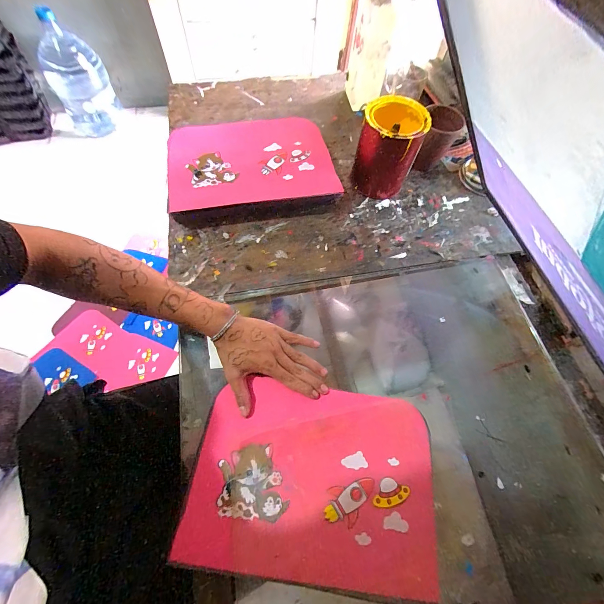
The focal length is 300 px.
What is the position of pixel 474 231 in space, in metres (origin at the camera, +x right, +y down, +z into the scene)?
(0.331, -0.136, 0.579)

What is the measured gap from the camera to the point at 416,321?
3.590ft

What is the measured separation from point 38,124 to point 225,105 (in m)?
1.057

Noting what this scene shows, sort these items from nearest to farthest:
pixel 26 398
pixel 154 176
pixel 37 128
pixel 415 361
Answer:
pixel 26 398
pixel 415 361
pixel 37 128
pixel 154 176

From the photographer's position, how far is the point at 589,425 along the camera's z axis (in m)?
0.443

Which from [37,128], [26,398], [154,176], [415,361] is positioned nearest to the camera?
[26,398]

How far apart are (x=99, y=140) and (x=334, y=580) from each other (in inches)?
64.73

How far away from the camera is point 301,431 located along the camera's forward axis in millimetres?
407

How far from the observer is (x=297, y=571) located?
344 mm

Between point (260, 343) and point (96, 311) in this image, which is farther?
point (96, 311)

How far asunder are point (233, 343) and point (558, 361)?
0.506 metres

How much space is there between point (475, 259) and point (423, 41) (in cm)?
53.4

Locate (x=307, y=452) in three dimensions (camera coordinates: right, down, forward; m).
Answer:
(0.007, 0.198, 0.398)

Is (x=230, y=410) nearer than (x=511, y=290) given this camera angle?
Yes

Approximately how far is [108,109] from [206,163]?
105.7 cm

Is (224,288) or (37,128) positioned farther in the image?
(37,128)

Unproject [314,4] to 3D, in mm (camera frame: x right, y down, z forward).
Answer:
(53, -1269, 1288)

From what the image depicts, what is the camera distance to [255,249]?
0.545 metres

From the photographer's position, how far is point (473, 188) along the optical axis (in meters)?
0.620

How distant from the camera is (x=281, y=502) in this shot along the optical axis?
0.375 m

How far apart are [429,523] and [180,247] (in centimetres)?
54.5

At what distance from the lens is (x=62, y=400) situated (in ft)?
1.369

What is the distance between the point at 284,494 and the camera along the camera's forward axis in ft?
1.242
